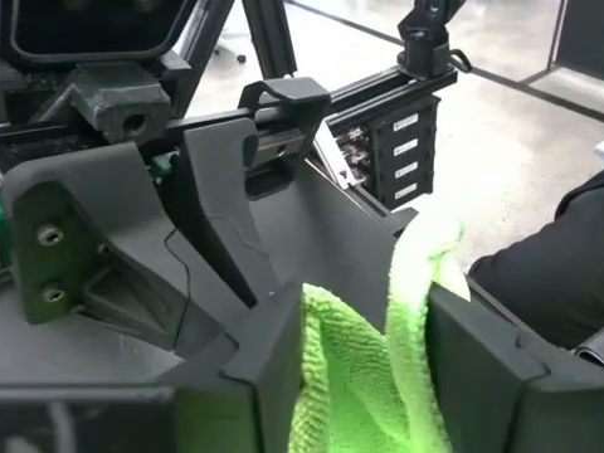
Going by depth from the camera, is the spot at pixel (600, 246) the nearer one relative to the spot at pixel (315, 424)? No.
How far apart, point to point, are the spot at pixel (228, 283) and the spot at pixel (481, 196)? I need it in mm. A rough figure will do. Around 1698 mm.
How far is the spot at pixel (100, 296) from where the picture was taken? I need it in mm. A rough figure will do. Around 126 mm.
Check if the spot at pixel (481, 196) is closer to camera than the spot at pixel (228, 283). No.
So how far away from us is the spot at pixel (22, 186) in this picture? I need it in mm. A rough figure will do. Around 99 mm.
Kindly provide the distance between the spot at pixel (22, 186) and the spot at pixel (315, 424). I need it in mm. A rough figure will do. Around 89 mm.
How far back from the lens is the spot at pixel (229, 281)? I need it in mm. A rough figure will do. Around 112 mm.
